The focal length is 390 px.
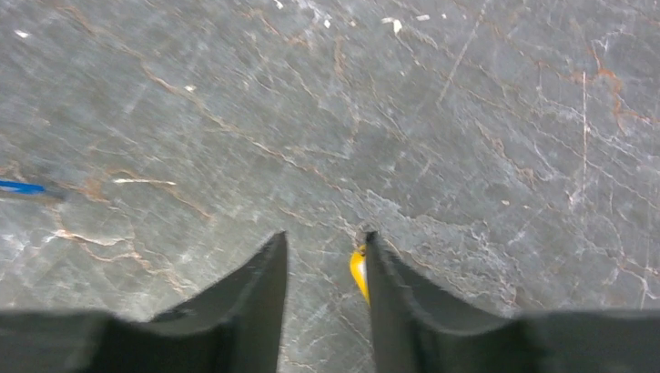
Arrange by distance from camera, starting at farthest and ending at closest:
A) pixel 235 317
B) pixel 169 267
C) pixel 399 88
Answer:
pixel 399 88
pixel 169 267
pixel 235 317

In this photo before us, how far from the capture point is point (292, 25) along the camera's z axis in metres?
0.237

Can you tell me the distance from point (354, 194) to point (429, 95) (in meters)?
0.073

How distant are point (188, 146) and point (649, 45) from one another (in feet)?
0.927

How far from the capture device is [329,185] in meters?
0.216

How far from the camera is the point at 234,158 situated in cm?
21.8

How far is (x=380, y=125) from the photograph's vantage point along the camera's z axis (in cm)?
22.5

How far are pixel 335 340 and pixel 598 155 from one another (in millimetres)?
182

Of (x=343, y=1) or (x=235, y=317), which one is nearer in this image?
(x=235, y=317)

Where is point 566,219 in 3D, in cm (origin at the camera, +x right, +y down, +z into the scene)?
(13.1, 1.8, 21.6)

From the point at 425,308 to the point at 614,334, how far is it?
48 mm

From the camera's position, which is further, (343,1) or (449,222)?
(343,1)

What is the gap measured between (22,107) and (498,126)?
27.0cm

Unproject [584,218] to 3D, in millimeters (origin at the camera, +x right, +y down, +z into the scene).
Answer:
(142, 18, 217)

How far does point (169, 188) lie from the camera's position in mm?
213

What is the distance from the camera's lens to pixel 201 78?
22.7 cm

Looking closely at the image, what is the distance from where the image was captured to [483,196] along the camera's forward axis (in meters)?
0.217

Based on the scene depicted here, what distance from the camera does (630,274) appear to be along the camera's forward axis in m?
0.211

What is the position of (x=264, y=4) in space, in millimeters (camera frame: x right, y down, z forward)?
(-40, -110, 239)

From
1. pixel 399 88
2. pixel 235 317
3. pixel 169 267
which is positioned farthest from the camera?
pixel 399 88

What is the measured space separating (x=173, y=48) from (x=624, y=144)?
0.269m

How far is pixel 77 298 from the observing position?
199 mm
